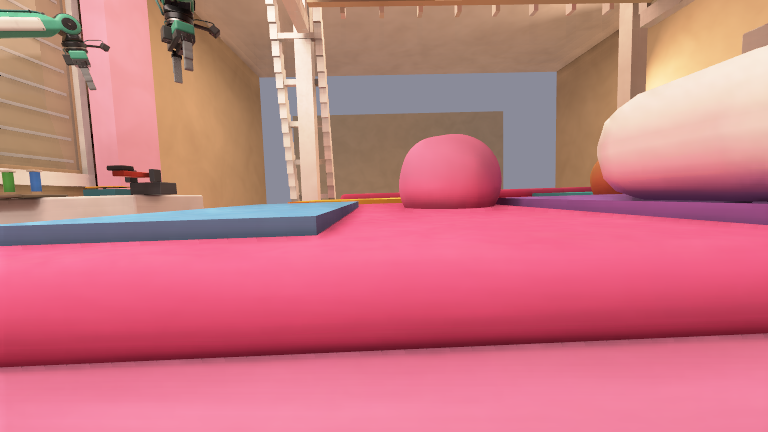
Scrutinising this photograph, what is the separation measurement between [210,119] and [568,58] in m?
4.60

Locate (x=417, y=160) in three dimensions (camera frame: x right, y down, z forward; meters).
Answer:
(0.064, -0.106, 0.554)

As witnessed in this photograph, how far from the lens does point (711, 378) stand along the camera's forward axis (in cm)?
10.7

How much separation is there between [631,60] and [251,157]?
3.96 meters

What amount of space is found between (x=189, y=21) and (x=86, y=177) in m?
1.44

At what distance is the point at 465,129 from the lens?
6.56m

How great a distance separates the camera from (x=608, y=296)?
132 mm

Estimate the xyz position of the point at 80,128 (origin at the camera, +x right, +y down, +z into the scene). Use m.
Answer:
(-1.723, -0.497, 1.655)

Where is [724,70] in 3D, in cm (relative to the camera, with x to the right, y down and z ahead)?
(27.3, -11.6, 23.3)

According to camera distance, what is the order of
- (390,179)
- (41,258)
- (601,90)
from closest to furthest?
(41,258) → (601,90) → (390,179)

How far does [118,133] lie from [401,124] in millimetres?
5424

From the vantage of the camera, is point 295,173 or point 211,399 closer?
point 211,399

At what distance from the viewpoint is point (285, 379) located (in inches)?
4.40

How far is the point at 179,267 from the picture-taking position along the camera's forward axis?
14.2 cm

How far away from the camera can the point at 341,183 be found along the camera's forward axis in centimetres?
656.4

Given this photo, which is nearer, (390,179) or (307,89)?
(307,89)

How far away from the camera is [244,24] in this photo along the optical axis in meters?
3.01

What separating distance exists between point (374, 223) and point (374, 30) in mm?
3536

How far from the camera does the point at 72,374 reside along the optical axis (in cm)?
11.9

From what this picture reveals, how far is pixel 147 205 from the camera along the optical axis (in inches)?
46.53

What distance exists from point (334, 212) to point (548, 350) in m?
0.24

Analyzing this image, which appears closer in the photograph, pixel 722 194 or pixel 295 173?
pixel 722 194

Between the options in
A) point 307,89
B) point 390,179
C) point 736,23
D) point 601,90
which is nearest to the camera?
point 307,89
